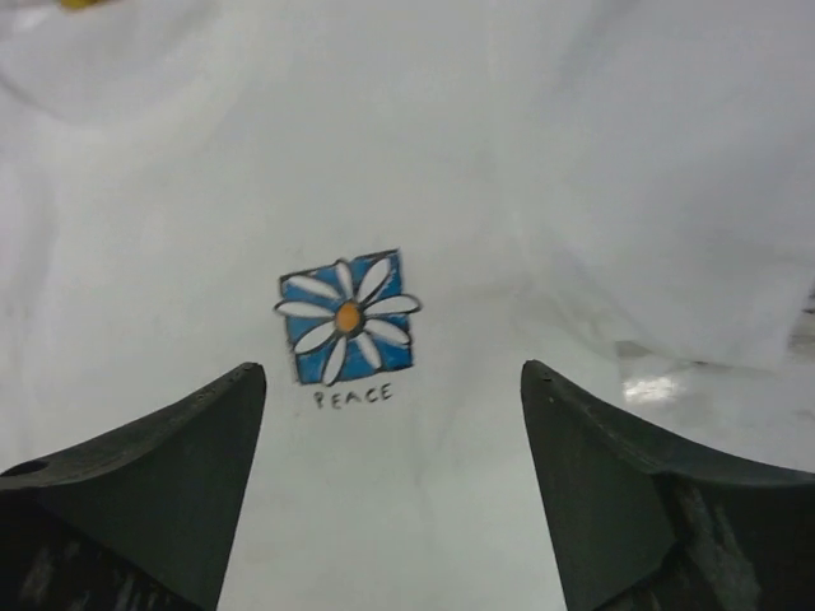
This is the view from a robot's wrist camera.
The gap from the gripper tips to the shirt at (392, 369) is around 145 millimetres.
